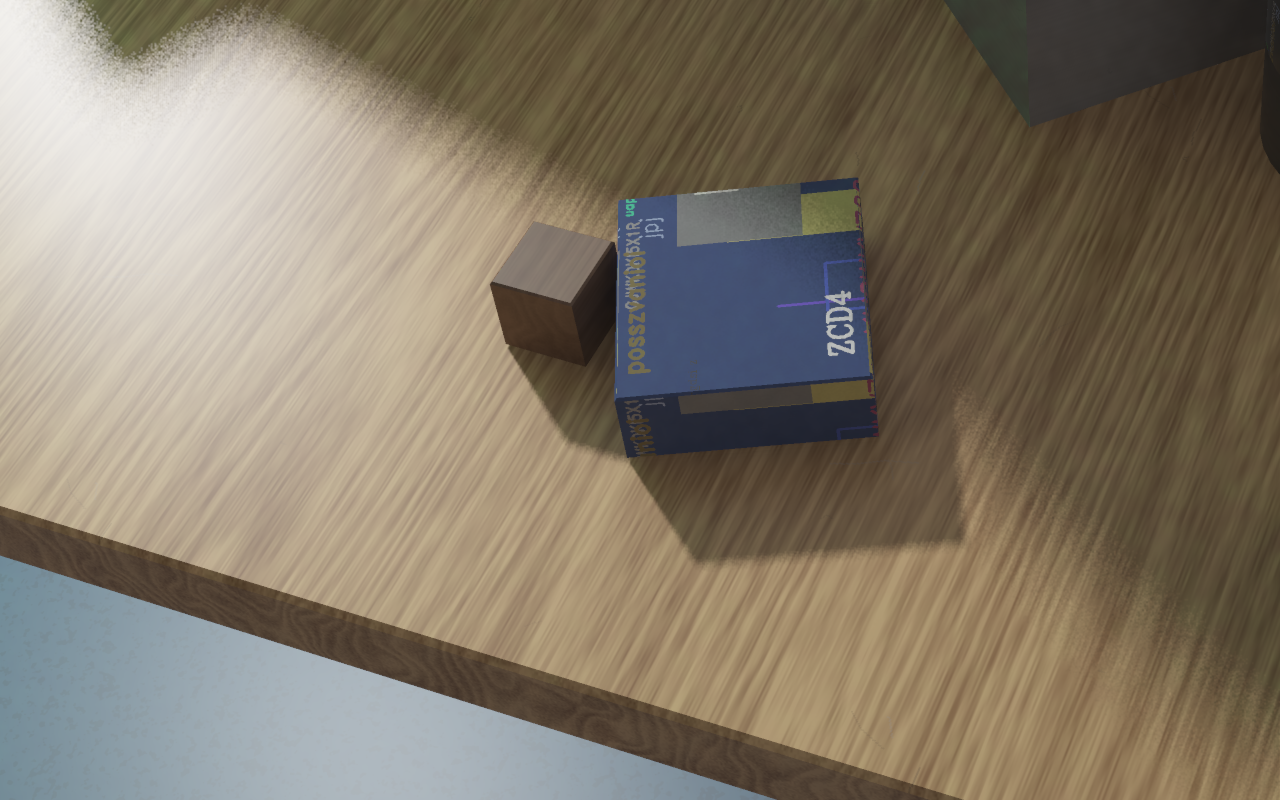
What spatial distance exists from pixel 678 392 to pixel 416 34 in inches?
9.34

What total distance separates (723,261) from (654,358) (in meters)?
0.04

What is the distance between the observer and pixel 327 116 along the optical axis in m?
0.89

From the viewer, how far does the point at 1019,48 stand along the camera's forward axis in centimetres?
81.2

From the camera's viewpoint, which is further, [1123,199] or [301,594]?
[1123,199]

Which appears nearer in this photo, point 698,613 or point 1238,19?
point 698,613

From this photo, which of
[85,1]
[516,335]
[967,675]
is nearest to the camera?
[967,675]

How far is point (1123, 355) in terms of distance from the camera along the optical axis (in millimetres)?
758

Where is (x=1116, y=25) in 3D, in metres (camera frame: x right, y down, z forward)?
(0.157, -0.123, 0.809)

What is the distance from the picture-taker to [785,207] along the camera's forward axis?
2.563 ft

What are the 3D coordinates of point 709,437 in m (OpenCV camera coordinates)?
(0.021, 0.011, 0.750)

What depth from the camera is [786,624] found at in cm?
70.9

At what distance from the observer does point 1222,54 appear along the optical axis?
2.739 feet

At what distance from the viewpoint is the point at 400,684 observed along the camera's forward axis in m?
1.71

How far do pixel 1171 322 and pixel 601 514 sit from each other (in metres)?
0.19

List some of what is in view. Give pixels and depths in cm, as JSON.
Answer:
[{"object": "box", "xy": [743, 319], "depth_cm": 75.2}]

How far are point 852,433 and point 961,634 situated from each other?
0.263 feet

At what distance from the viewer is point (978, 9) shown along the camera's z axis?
842 mm
